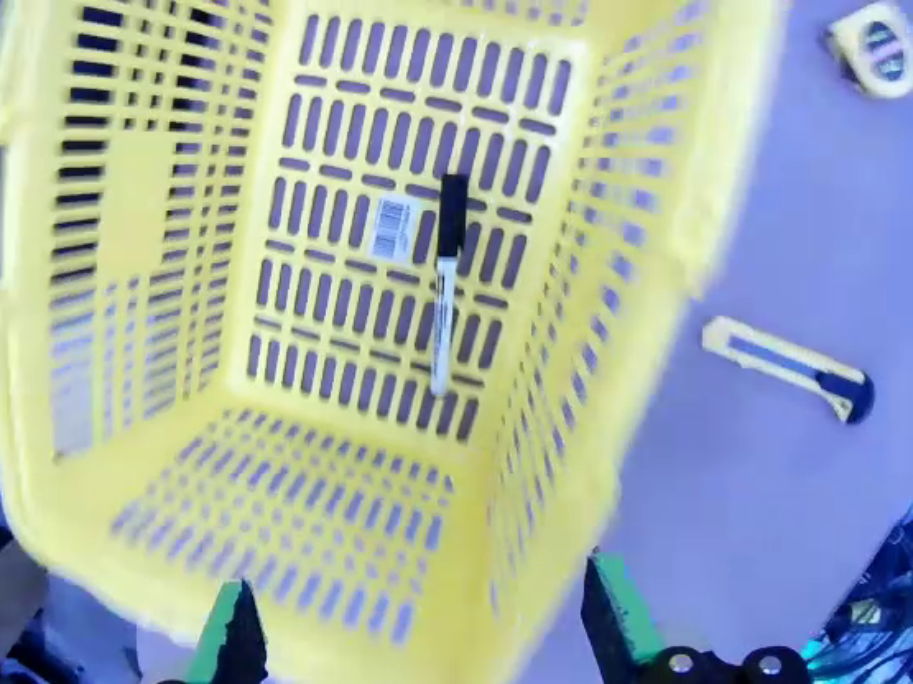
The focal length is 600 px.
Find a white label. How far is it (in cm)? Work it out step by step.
Pixel: (392, 242)
Edges: (388, 261), (401, 198)
Size in the image = sqrt((401 - 388)^2 + (261 - 198)^2) = 64 px
Real size: about 3.9 cm
Depth = focal length * real size / size in the image = 600 * 3.9 / 64 = 36.6 cm
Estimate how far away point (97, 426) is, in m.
0.302
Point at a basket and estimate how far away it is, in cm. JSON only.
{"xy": [206, 319], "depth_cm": 36.8}
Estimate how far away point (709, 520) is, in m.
0.374
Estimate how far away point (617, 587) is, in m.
0.119
